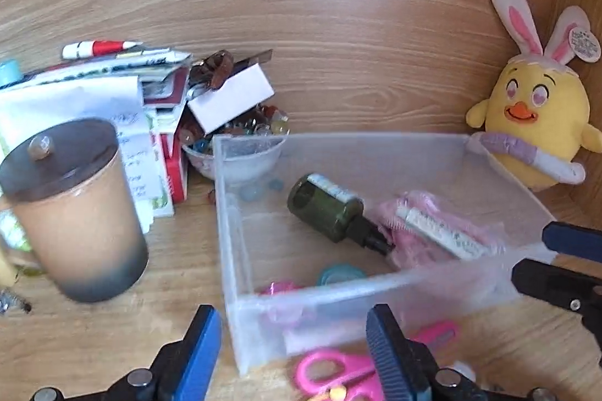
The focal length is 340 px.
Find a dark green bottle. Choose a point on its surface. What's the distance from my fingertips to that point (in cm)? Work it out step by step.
Where the fingertips would meet: at (293, 315), depth ≈ 13.1 cm
Dark green bottle: at (329, 208), depth ≈ 26.1 cm
Forward = object depth − fingertip depth = 26.1 − 13.1 = 13.0 cm
Right of the fingertips ≈ 2.7 cm
Down from the fingertips ≈ -5.0 cm
Distance = √(forward² + right² + down²) = √(13.0² + 2.7² + (-5.0)²) = 14.2 cm
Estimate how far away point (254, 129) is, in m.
0.31
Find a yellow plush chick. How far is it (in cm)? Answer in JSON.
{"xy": [537, 115], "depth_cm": 30.7}
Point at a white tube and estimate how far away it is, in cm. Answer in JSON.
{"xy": [447, 235], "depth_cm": 22.0}
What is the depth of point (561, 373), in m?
0.19
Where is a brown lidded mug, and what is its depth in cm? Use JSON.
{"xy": [76, 213], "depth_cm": 16.8}
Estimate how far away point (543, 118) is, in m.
0.30
